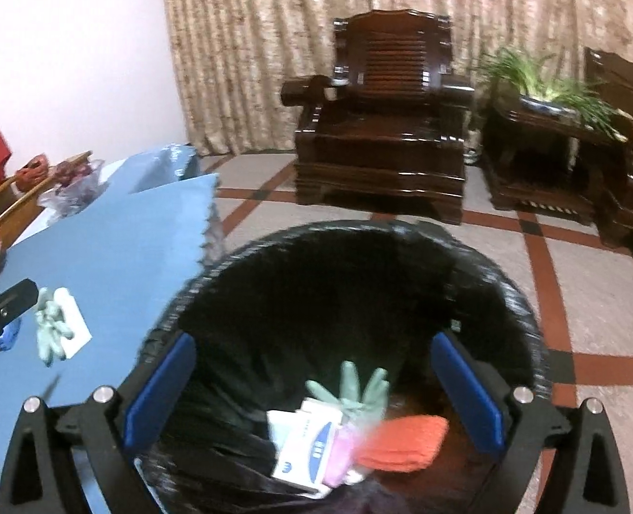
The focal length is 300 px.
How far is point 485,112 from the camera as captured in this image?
54.05 inches

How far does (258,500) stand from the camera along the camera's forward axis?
0.196 m

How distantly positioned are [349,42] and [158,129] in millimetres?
1683

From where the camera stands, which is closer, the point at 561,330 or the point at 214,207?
the point at 214,207

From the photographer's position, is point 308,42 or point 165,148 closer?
point 165,148

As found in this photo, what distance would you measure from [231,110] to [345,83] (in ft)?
3.574

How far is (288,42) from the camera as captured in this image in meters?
1.679

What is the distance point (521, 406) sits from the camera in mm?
57

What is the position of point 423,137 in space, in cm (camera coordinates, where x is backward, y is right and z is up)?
(-107.9, 43.8, 48.8)

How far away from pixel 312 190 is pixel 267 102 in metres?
1.107

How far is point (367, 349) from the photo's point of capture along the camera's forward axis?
384 millimetres

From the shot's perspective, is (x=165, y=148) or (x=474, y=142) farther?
(x=474, y=142)

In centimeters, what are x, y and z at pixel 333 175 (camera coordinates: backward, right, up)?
(-129.3, 7.6, 36.6)

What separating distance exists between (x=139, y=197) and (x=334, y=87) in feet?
4.519

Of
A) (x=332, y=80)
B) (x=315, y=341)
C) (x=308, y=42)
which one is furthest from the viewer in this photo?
(x=308, y=42)

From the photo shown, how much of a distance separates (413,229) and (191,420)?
288 mm

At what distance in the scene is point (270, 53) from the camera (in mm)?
1762

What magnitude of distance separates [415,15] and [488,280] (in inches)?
67.32

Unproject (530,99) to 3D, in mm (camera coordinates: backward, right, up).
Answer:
(-932, 974, 711)

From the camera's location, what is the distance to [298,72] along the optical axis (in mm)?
1810

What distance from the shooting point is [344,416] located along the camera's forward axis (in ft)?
1.240

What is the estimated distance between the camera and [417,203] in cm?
133.8

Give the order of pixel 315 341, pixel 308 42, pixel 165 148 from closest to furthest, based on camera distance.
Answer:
pixel 315 341 → pixel 165 148 → pixel 308 42
